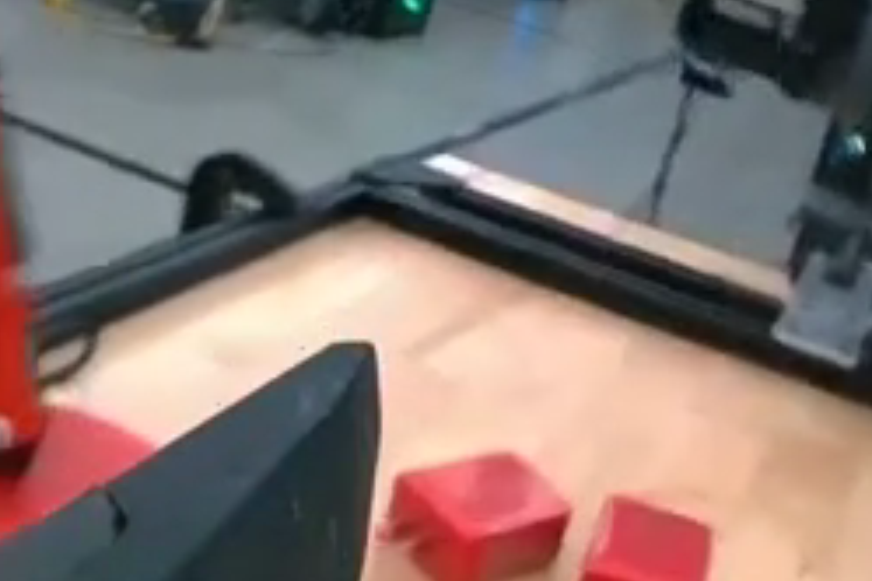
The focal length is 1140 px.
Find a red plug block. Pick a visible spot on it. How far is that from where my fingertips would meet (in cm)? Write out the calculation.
Where the fingertips would meet: pixel (671, 378), depth ~ 11.0 cm
Red plug block: pixel (474, 512), depth ~ 41.7 cm
Forward = object depth - fingertip depth = 41.7 - 11.0 = 30.7 cm
Right of the fingertips ~ -4.4 cm
Down from the fingertips ~ 10.3 cm
Straight-line distance = sqrt(forward**2 + right**2 + down**2) = sqrt(30.7**2 + (-4.4)**2 + 10.3**2) = 32.7 cm
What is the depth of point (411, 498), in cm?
42.1
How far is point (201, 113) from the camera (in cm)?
358.0
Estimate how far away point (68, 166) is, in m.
2.922
